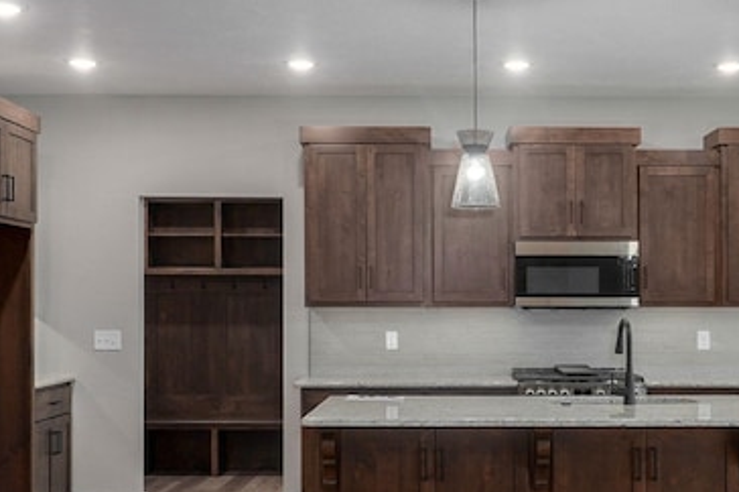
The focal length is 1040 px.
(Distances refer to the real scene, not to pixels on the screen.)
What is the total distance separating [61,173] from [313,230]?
1.64 metres

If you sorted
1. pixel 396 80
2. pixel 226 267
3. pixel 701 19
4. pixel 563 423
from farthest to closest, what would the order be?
pixel 226 267 > pixel 396 80 > pixel 701 19 > pixel 563 423

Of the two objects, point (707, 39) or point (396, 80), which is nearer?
point (707, 39)

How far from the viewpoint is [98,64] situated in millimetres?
5730

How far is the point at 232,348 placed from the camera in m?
8.03

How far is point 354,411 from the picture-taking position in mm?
4033

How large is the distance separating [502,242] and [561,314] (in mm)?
646

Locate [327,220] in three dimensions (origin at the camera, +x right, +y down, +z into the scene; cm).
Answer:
(-24, -15, 612)

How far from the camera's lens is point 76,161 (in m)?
6.55

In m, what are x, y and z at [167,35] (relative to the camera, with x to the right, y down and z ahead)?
(-0.95, -1.00, 5.08)

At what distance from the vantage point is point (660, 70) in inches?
223

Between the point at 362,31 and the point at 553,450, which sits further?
the point at 362,31

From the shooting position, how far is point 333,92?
6.37m

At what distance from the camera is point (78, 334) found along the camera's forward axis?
6.50 m

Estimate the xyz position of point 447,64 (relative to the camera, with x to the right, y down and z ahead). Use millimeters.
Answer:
(424, -976, 5611)

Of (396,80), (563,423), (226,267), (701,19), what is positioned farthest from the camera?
(226,267)

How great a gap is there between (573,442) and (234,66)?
2.89 metres

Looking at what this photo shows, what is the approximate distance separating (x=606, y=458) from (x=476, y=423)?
1.92ft

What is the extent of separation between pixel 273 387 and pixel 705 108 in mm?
3783

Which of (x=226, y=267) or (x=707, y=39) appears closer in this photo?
(x=707, y=39)

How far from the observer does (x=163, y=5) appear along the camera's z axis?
4.57 m

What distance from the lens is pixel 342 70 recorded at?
227 inches

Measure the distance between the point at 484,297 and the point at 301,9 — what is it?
2.21m
